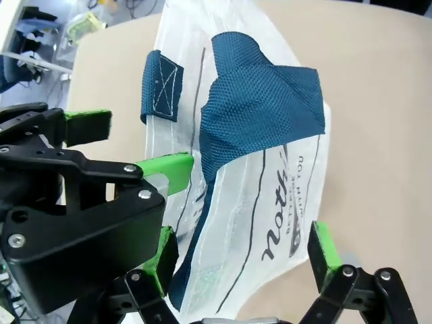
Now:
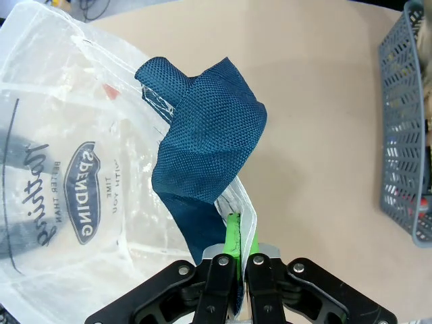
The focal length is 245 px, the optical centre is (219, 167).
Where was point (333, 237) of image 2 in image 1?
[382, 240]
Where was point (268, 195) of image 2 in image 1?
[325, 195]
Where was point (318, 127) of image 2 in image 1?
[373, 132]
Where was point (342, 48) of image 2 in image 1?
[395, 58]
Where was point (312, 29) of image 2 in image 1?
[367, 38]
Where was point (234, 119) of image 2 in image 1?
moved
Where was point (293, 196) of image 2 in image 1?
[349, 198]
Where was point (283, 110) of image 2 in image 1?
[342, 114]
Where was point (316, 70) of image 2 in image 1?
[372, 77]
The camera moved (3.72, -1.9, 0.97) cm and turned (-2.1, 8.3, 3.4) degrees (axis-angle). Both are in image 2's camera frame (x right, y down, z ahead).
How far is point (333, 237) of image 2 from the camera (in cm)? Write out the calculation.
Match in image 1: (382, 240)
Lens distortion: too large to triangulate
Estimated depth: about 33.1 cm
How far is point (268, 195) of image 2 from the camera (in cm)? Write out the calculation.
Match in image 1: (325, 195)
Lens distortion: too large to triangulate
Estimated depth: about 34.8 cm
